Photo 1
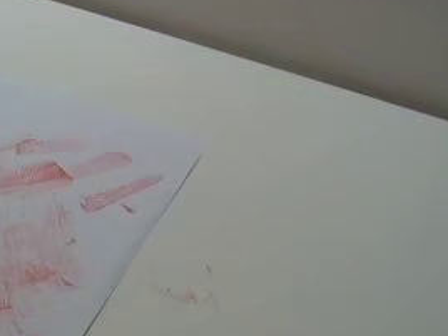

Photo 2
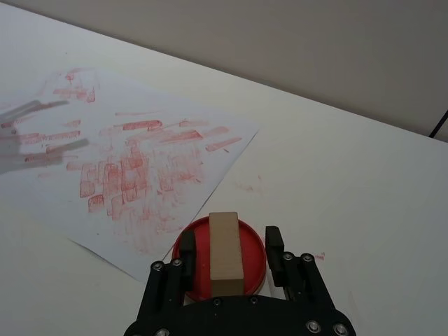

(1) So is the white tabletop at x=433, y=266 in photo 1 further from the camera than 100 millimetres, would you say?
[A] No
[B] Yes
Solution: B
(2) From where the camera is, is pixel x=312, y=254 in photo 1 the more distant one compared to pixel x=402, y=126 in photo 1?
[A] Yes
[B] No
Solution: B
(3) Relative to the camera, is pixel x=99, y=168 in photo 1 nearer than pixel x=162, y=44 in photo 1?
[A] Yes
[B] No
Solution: A
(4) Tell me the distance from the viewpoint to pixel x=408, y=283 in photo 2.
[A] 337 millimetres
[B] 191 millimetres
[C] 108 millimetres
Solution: B
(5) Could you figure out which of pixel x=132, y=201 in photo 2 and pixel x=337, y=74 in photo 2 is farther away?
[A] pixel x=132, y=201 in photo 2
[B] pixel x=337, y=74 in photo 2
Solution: B
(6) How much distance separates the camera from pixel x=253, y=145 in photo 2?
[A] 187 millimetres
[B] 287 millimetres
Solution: B
